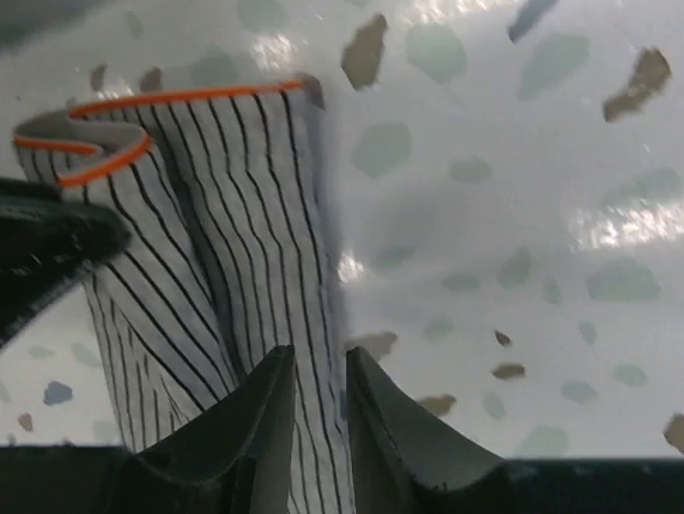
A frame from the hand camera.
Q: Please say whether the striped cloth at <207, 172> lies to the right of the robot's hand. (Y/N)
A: N
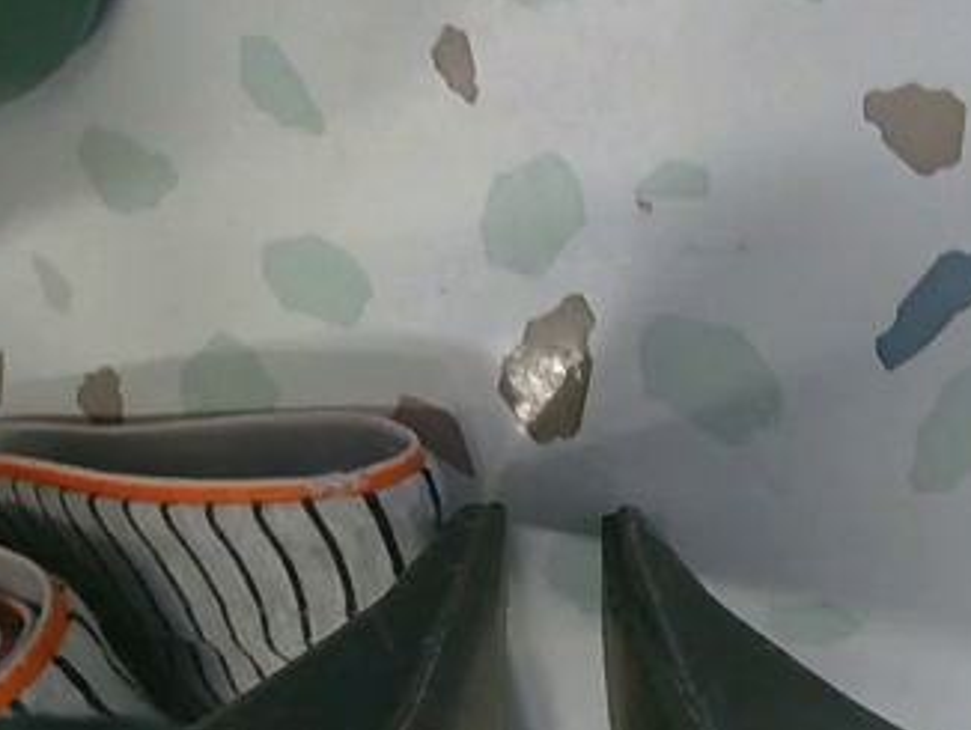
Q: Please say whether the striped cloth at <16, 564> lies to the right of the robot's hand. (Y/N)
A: N
